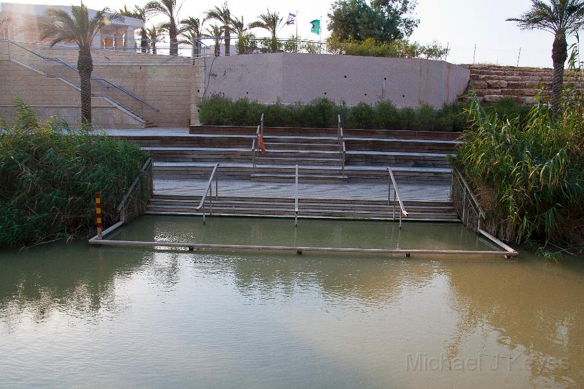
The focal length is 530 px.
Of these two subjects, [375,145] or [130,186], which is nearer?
[130,186]

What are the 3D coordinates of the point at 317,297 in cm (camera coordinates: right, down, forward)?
(33, 134, 687)

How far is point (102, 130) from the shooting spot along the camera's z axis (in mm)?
11211

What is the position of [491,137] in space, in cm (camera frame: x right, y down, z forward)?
(369, -106, 981)

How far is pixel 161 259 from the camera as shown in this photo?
27.8 feet

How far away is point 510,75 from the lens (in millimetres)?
24422

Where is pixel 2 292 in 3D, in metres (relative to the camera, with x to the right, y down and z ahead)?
(-3.76, 1.27, 6.89)

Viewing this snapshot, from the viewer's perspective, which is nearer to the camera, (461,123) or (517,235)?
(517,235)

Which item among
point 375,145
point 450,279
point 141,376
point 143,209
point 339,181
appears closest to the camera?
point 141,376

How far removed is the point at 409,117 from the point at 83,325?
15.4 m

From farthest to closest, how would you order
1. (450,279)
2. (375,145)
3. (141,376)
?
(375,145)
(450,279)
(141,376)

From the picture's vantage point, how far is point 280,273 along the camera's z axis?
7.89 m

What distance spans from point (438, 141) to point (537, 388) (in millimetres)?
13548

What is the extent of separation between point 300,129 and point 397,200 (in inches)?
280

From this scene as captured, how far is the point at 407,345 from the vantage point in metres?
5.53

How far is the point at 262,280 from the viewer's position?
298 inches

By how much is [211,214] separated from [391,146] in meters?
7.84

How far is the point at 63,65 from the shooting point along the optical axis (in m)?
22.9

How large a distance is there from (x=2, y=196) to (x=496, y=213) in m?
8.90

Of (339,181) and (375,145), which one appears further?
(375,145)

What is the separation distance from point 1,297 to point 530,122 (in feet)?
31.1

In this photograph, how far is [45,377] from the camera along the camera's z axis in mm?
4754

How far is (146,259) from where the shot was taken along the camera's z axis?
8492 mm
